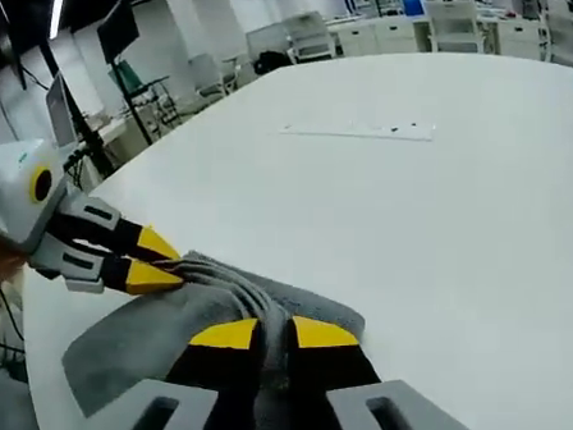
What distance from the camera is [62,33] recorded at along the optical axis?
2.609 m

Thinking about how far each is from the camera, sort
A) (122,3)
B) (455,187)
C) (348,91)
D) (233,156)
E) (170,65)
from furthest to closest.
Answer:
1. (170,65)
2. (122,3)
3. (348,91)
4. (233,156)
5. (455,187)

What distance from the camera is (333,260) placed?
0.745 feet

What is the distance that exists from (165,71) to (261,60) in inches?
108.11

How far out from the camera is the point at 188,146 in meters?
0.591

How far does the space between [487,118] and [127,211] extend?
62.9 centimetres

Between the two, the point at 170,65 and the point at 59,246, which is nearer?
the point at 59,246

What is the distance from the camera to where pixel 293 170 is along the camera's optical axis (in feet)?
1.172

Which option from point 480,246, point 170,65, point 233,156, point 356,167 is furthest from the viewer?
point 170,65

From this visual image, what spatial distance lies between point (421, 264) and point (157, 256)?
0.215 metres

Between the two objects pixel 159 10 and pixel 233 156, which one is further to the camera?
pixel 159 10

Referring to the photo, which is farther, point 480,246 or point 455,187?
point 455,187

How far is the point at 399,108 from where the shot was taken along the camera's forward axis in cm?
41.2

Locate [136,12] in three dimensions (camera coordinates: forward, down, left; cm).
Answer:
(332.9, -368.1, 268.1)

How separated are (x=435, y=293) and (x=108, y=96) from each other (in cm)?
511.1

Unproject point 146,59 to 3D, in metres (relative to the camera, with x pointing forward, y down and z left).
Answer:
(3.751, -2.737, 2.445)

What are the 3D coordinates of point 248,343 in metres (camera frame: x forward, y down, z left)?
(0.086, 0.045, 0.012)

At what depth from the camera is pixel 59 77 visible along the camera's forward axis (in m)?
0.502

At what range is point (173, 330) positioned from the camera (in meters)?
0.185

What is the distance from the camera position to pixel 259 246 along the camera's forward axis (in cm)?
26.7

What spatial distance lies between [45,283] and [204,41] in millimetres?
4243

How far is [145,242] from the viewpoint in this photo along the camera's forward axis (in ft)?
0.675

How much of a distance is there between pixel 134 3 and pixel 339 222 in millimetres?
5637
